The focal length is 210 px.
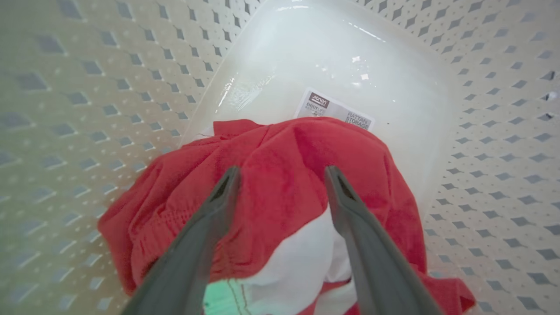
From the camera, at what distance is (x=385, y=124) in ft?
0.528

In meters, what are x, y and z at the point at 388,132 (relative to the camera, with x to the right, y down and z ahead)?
(0.082, -0.027, 0.160)

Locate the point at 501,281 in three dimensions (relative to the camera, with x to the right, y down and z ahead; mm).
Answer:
(113, 58, 101)

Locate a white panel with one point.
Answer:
(297,258)

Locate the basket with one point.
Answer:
(87, 87)

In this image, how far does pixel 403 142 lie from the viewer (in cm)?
16.1

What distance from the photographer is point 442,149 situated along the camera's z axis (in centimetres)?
15.5

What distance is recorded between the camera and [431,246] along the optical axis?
0.144 metres

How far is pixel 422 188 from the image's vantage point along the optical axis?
0.519ft

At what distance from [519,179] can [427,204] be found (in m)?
0.055

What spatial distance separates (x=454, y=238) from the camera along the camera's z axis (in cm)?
13.2

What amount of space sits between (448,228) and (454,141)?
62 mm

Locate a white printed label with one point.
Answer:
[334, 111]

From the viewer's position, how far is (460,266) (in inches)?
4.85

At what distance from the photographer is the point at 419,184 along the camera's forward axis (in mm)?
159

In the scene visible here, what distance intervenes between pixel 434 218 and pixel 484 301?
5.5cm

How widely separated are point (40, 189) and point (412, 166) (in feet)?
0.672

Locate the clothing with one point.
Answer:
(284,144)
